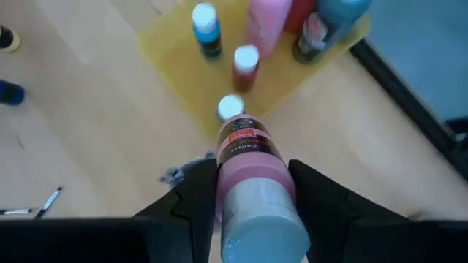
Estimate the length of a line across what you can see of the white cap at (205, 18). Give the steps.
Actual size ≈ 2.7 cm
Endpoints: (191, 18), (216, 18)
Apparent size = 216 - 191 = 25 px
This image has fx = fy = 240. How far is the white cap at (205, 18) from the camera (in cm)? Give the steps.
Distance from the camera = focal length × actual size / apparent size = 240 × 2.7 / 25 = 25.9 cm
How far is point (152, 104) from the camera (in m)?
0.36
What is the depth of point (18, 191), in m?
0.35
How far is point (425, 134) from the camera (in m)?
0.35
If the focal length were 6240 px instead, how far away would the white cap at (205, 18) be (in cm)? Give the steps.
Distance from the camera = focal length × actual size / apparent size = 6240 × 2.7 / 25 = 673.9 cm
